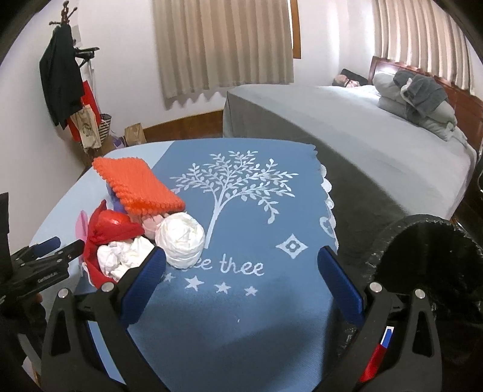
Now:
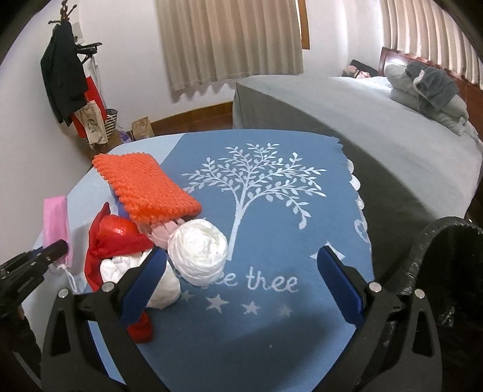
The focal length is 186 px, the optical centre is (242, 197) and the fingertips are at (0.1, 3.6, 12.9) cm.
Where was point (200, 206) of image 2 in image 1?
[183, 204]
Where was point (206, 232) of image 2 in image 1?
[186, 222]
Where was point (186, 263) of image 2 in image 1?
[169, 246]
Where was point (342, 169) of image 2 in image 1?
[315, 173]
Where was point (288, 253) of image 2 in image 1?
[257, 243]
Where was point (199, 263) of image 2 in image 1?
[179, 246]
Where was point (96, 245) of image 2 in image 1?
[95, 234]
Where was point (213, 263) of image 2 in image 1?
[191, 247]
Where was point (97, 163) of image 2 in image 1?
[96, 165]
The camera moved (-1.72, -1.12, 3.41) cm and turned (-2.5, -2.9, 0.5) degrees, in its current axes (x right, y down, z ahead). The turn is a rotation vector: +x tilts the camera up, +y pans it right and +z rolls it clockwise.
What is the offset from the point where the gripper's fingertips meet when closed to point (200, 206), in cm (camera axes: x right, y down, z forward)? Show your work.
Same point in image 1: (183, 204)
Lens distortion: small
Corrected for the turn = (183, 204) rotated by (2.5, 2.9, -0.5) degrees = (193, 196)
Disparity in y = 196 - 206 = -10 px
Pixels from centre = 196 - 197 = -1 px
Depth = (focal length × move down - pixels from centre × move ahead) / disparity = (186 × (-1.12) - (-1) × 3.41) / (-10) = (-208.32 - (-3.41)) / (-10) = -204.91 / (-10) = 20.5 cm
Right of the camera ≈ -4.8 cm
Down from the camera ≈ 1.0 cm
Offset = (right, down, depth) - fingertips = (-4.8, 1.0, 20.5) - (0.1, 3.6, 12.9) = (-4.9, -2.6, 7.6) cm
Is that point where the fingertips would close? no
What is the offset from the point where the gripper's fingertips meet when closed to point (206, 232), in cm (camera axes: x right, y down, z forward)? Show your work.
Same point in image 1: (186, 222)
Lens distortion: small
Corrected for the turn = (186, 222) rotated by (2.5, 2.9, -0.5) degrees = (197, 214)
Disparity in y = 214 - 232 = -18 px
Pixels from centre = 214 - 197 = 17 px
Depth = (focal length × move down - pixels from centre × move ahead) / disparity = (186 × (-1.12) - 17 × 3.41) / (-18) = (-208.32 - 57.97) / (-18) = -266.29 / (-18) = 14.8 cm
Right of the camera = (x - centre x) × depth / focal length = (206 - 242) × 14.8 / 186 = -2.9 cm
Down from the camera = (y - centre y) × depth / focal length = (232 - 197) × 14.8 / 186 = 2.8 cm
Offset = (right, down, depth) - fingertips = (-2.9, 2.8, 14.8) - (0.1, 3.6, 12.9) = (-3.0, -0.8, 1.9) cm
Is that point where the fingertips would close? no
